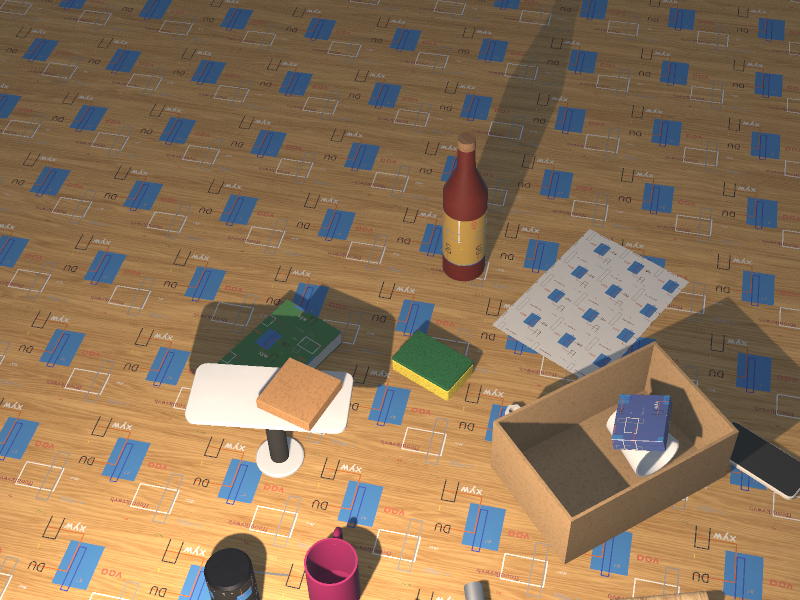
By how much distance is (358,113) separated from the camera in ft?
8.108

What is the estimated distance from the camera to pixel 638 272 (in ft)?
7.111

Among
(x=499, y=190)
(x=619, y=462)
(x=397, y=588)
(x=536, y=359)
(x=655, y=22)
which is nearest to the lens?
(x=397, y=588)

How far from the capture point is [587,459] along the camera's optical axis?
75.01 inches

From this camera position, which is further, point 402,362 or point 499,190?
point 499,190

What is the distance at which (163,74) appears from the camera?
2.568 metres

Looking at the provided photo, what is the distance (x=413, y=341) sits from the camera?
2.032 metres

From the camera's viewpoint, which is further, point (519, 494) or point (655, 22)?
point (655, 22)

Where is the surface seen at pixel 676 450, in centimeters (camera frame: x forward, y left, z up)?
(187.3, -42.5, -23.1)

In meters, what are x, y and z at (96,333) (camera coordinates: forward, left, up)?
(2.100, 0.523, -0.058)

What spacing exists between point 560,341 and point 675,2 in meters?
1.022

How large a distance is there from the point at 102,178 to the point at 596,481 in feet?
3.694

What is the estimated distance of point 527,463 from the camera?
176.4cm

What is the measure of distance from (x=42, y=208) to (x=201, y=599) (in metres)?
0.903

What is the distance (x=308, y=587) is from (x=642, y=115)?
1.230 m

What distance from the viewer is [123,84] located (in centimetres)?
254.9

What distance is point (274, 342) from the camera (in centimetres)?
204.1
